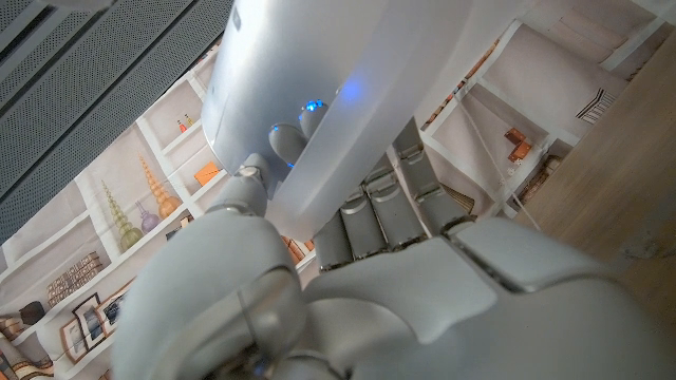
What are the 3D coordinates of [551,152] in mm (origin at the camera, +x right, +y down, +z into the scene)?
(455, -83, 488)

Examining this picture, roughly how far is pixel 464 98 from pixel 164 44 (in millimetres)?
1410

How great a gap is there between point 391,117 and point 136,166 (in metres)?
0.76

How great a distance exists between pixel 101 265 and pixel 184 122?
375mm

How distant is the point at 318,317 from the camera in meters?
0.06

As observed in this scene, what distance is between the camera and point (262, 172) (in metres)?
0.12

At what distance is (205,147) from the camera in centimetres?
61.1

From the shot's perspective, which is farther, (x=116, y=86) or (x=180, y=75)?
(x=180, y=75)

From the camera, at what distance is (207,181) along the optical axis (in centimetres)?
58.7

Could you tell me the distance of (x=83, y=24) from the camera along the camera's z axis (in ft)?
3.11

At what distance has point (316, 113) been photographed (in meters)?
0.11

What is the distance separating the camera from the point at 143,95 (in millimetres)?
1235

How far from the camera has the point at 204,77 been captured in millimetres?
667

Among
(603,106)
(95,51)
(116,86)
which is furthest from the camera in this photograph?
(116,86)

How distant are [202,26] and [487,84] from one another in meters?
1.41

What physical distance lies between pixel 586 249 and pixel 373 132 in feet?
0.95

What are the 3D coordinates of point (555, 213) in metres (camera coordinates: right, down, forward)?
(0.316, 0.024, 0.335)

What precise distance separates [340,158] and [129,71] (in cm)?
153.9

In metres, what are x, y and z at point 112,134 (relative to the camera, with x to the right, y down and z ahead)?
(-1.139, -0.291, 1.215)

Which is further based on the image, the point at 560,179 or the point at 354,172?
the point at 560,179

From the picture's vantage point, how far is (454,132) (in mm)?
525

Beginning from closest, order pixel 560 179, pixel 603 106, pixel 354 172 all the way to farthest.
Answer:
pixel 354 172 → pixel 560 179 → pixel 603 106

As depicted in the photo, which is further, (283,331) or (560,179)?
(560,179)
